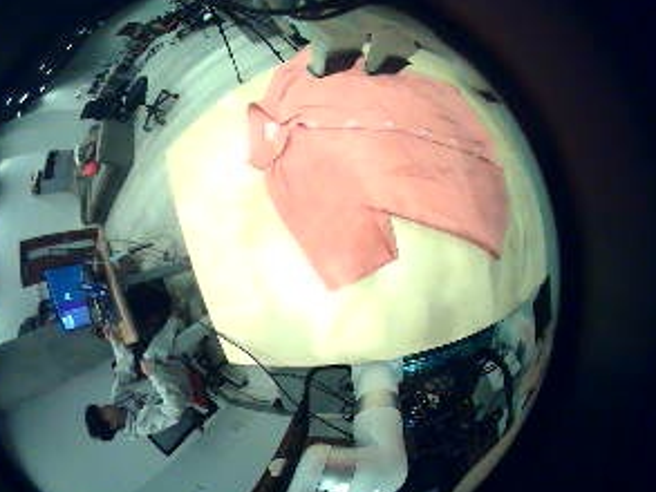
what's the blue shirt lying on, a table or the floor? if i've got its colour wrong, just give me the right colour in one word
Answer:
pink
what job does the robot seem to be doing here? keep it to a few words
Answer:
flattening or folding clothing
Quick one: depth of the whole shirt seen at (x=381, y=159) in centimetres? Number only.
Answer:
31
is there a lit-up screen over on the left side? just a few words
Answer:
yes, there is
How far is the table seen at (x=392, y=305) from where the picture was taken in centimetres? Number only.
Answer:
34
